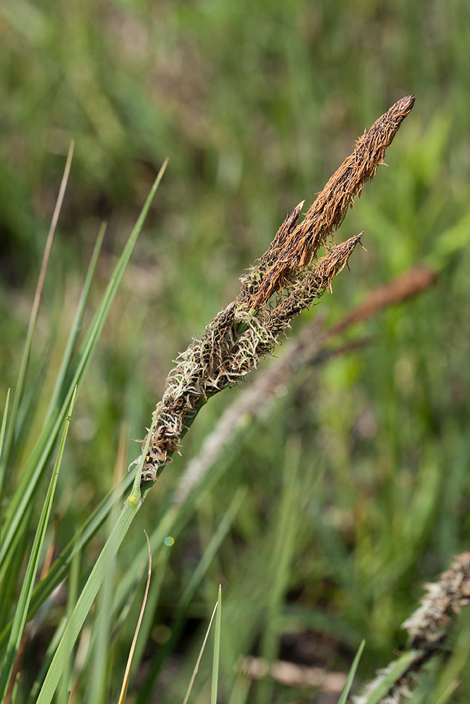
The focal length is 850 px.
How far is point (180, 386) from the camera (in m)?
0.12
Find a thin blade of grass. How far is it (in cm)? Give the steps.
Location: (75, 326)
Opposite edges: (48, 417), (105, 223)
Size in pixels = √((105 - 48)² + (417 - 223)²) = 202 px
True size ≈ 3.5 cm
Distance from the camera = focal length · true size / size in pixels = 850 · 3.5 / 202 = 14.7 cm
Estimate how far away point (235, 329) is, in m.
0.12
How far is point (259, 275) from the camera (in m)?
0.11
